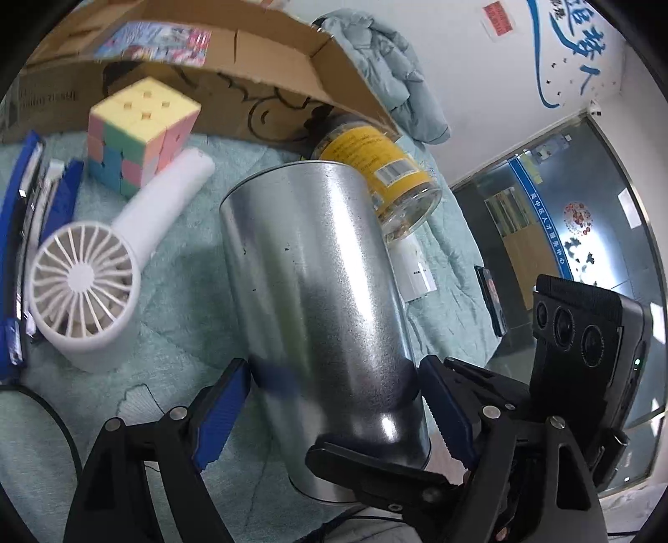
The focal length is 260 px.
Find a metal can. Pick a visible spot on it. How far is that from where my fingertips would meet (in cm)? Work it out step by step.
Where the fingertips would meet: at (333, 356), depth ~ 13.1 cm
Metal can: at (321, 313), depth ~ 9.8 cm
Ahead = object depth - fingertip depth = 9.8 - 13.1 = -3.3 cm
Right of the fingertips ~ -0.5 cm
Down from the fingertips ~ -2.5 cm
Straight-line distance = sqrt(ahead**2 + right**2 + down**2) = sqrt((-3.3)**2 + (-0.5)**2 + (-2.5)**2) = 4.2 cm
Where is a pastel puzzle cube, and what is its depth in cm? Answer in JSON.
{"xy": [140, 151], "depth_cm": 9.8}
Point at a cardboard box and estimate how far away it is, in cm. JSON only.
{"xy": [258, 93], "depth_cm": 15.8}
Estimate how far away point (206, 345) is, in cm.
13.6
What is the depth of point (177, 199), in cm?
13.2
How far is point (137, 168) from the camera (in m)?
0.11
